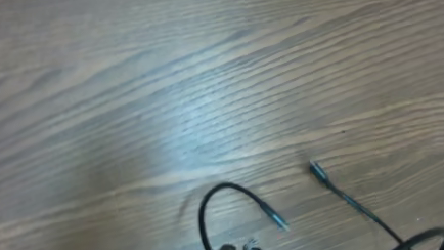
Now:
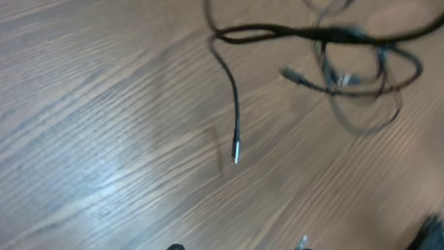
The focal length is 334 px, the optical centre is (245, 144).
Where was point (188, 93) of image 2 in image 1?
[336, 82]
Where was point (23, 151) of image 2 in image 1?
[146, 99]
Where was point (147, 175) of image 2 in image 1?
[262, 165]
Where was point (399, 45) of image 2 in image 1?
out of view
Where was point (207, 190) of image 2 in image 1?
[320, 201]
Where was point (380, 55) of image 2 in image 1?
out of view
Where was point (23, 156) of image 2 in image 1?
[145, 105]
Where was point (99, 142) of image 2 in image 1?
[224, 113]
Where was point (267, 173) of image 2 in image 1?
[394, 204]
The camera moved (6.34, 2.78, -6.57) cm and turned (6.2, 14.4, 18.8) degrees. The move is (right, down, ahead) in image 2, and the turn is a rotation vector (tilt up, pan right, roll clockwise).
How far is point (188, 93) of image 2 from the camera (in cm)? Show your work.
Same point in image 1: (336, 82)
Lens distortion: small
Without the rotation = (336, 82) rotated by (-6.2, -14.4, -18.8) degrees = (233, 108)
Shift in x = 233 - 188 = 45 px
Pixels from centre = 233 - 245 = -12 px
Depth = (focal length * move right - pixels from centre * move ahead) / shift = (334 * 6.34 - (-12) * (-6.57)) / 45 = (2117.56 - 78.84) / 45 = 2038.72 / 45 = 45.3 cm
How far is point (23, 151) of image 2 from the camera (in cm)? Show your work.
Same point in image 1: (146, 99)
Lens distortion: small
Without the rotation = (146, 99) rotated by (-6.2, -14.4, -18.8) degrees = (42, 185)
Shift in y = 185 - 151 = 34 px
Pixels from centre = 185 - 144 = 41 px
Depth = (focal length * move down - pixels from centre * move ahead) / shift = (334 * 2.78 - 41 * (-6.57)) / 34 = (928.52 - (-269.37)) / 34 = 1197.89 / 34 = 35.2 cm
